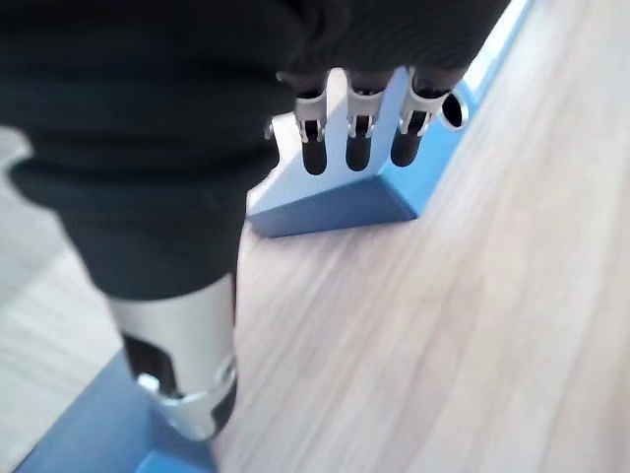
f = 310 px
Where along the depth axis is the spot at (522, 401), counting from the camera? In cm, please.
12.4
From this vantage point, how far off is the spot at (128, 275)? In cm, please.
6.4
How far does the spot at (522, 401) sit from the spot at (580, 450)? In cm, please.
2.3
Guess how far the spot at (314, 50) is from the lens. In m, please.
0.062
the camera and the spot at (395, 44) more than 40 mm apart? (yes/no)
yes
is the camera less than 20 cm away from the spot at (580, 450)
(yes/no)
yes
